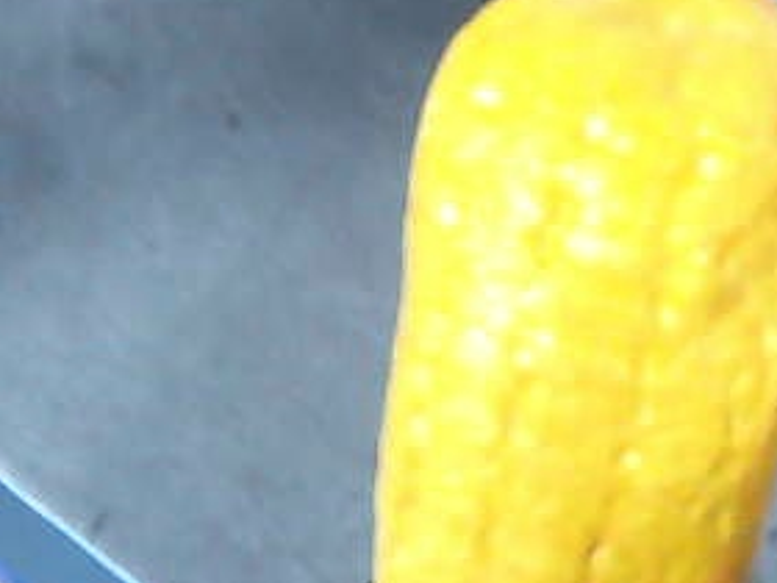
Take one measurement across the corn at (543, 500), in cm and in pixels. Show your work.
Actual span ≈ 3.3 cm
Endpoints: (378, 482), (761, 525)
Apparent span = √((761 - 378)² + (525 - 482)²) = 385 px
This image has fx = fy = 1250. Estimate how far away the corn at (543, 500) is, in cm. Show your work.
Distance = focal length × actual span / apparent span = 1250 × 3.3 / 385 = 10.7 cm
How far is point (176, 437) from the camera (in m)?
0.444
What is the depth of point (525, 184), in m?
0.094
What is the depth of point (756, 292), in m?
0.096
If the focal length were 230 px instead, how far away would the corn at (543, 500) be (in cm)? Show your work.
Distance = focal length × actual span / apparent span = 230 × 3.3 / 385 = 2.0 cm
